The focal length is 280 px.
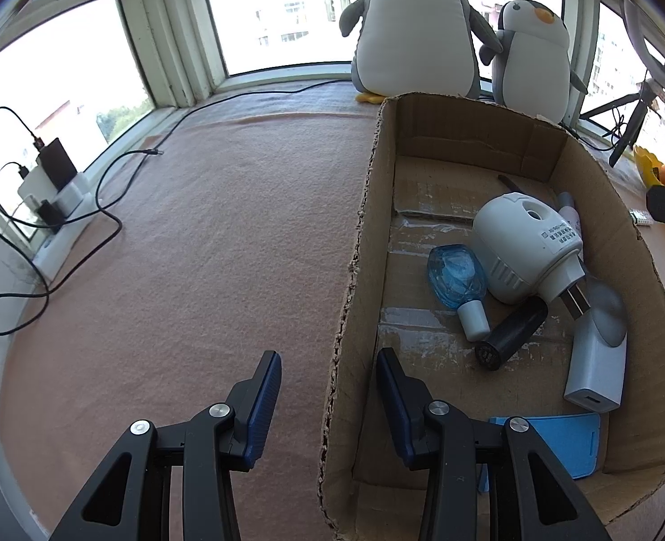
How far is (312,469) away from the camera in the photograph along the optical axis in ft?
0.333

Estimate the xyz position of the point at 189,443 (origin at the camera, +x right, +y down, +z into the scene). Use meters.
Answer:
(-0.040, 0.048, 0.058)

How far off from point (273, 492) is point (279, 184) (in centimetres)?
21.6

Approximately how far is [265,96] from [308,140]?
214mm

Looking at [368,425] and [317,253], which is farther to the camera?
[317,253]

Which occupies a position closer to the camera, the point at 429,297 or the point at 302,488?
the point at 302,488

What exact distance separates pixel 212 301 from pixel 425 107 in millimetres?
215

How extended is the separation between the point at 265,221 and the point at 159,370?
4.93 inches

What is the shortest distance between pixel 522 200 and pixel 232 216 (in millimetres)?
198

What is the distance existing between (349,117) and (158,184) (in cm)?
23.3

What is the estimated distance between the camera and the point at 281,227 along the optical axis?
0.190 metres

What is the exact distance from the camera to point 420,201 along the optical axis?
0.605 feet

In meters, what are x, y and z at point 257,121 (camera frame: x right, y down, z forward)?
(-0.097, -0.196, 0.313)

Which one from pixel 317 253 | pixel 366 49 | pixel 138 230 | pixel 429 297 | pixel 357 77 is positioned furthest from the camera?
pixel 357 77

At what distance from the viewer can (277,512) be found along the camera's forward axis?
8.8 cm

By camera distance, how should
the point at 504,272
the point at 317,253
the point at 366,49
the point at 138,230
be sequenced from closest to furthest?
the point at 504,272
the point at 317,253
the point at 138,230
the point at 366,49

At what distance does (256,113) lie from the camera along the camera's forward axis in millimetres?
339

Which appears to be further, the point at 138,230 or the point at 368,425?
the point at 138,230

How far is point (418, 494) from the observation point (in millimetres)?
85

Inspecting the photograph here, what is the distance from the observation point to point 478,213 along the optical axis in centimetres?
13.5

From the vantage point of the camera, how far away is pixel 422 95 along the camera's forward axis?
0.179 metres

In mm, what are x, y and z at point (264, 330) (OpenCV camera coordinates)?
(-37, 33, 145)

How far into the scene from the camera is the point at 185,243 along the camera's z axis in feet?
0.631
